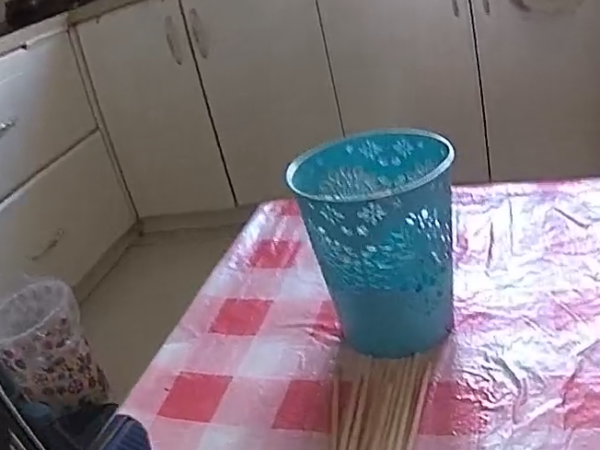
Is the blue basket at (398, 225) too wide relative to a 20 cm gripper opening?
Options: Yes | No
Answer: No
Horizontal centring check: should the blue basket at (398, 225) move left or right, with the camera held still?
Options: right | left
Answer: left
